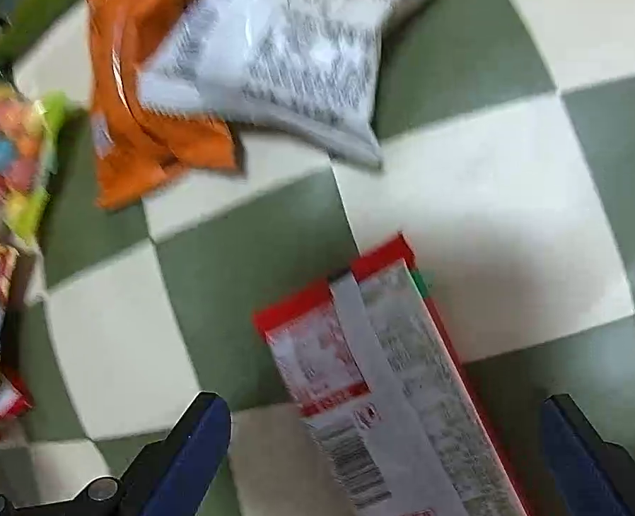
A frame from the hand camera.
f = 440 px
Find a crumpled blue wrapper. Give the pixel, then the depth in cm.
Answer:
I can't find the crumpled blue wrapper in this picture.
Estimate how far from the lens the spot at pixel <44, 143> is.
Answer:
around 18.3 cm
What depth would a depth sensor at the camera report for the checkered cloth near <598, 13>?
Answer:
around 11.2 cm
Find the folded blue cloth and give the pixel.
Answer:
I don't see a folded blue cloth.
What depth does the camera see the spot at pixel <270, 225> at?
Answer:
around 15.3 cm
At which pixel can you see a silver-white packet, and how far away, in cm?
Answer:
<301, 34>, 13.0 cm
